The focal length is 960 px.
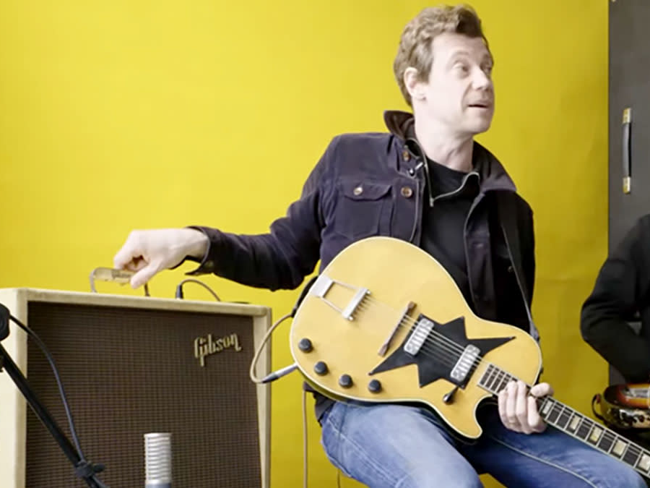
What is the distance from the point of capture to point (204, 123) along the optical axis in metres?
3.01

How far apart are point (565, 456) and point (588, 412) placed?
4.79ft

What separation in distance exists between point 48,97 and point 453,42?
138 centimetres

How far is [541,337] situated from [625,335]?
65 cm

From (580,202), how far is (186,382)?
1.67 metres

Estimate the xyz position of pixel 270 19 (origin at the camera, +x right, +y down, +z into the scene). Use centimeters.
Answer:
(-18, -72, 308)

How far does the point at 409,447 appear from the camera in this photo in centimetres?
159

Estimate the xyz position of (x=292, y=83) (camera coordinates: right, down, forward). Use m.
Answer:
(-0.10, -0.52, 3.09)

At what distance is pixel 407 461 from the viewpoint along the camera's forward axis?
1.57 m

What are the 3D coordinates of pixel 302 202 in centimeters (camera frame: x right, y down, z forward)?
(-5, -9, 203)

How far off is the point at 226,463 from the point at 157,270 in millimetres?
577

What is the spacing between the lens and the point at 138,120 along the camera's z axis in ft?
9.67

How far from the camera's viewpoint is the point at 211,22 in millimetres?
3033

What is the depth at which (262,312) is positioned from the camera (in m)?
2.24

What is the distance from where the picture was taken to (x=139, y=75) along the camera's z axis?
2.96 metres

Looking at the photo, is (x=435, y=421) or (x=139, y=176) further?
(x=139, y=176)

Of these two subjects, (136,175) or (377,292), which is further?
(136,175)

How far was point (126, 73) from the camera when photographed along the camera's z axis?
2945 millimetres

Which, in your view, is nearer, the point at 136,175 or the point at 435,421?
the point at 435,421

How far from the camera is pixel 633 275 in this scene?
257 centimetres

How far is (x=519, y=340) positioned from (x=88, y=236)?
154cm
